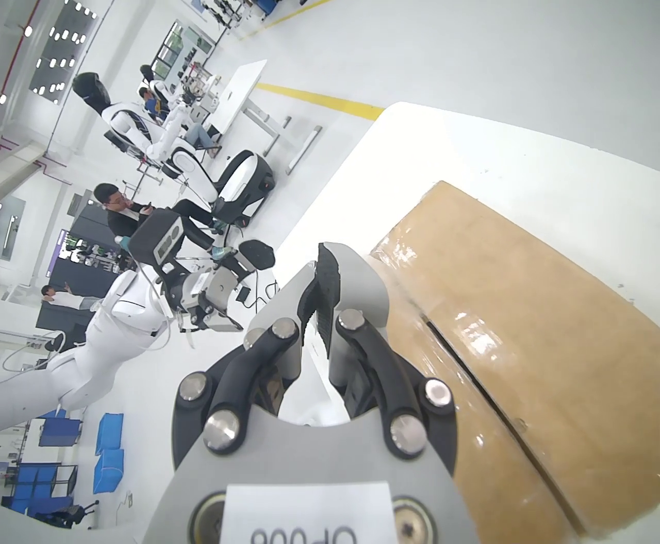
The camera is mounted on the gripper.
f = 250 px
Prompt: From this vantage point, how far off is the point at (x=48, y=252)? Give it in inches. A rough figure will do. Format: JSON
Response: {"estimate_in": 205}

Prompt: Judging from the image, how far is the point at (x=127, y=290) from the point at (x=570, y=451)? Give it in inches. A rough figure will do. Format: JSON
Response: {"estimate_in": 21}

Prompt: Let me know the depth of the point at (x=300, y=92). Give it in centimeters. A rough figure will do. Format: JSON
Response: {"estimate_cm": 258}

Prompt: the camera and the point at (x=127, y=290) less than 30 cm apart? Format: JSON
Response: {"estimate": false}

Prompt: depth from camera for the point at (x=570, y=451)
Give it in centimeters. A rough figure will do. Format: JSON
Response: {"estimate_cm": 14}

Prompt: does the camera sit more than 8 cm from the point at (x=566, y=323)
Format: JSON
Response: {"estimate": true}

